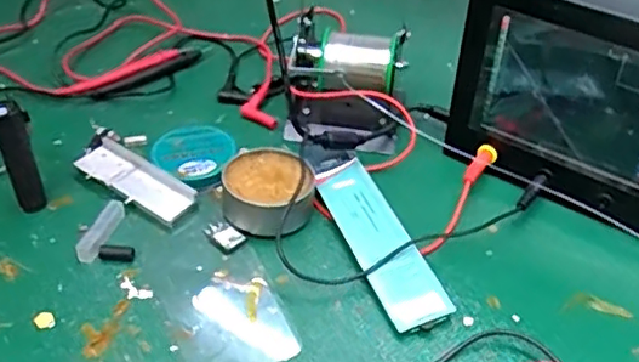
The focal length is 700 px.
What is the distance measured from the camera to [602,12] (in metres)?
0.426

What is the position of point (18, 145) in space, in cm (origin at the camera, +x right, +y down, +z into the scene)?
(-19.7, -2.3, 46.1)

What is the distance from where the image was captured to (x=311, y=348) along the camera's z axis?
418 mm

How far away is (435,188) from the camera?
20.64 inches

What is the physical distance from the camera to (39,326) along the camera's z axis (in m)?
0.420

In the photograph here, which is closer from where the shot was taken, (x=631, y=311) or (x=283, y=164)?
(x=631, y=311)

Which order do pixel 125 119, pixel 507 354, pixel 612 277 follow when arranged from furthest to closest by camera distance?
pixel 125 119, pixel 612 277, pixel 507 354

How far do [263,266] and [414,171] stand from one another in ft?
0.485

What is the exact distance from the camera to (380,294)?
0.439 m

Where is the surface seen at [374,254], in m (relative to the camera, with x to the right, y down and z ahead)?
(0.035, 0.048, 0.457)

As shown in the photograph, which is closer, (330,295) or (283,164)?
(330,295)

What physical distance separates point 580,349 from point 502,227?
10.1cm

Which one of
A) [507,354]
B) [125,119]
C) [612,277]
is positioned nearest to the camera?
[507,354]

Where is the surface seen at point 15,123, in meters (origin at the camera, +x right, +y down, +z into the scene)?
(-0.195, -0.037, 0.450)

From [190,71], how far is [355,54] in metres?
0.162

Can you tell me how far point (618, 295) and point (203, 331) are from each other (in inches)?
10.36

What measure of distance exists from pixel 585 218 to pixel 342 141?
180 millimetres

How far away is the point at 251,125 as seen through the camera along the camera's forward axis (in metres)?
0.577

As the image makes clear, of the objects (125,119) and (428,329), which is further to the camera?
(125,119)

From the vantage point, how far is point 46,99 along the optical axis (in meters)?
0.568

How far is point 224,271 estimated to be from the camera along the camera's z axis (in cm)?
45.7

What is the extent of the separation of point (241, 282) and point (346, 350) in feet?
0.273

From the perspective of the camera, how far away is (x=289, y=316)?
17.17 inches
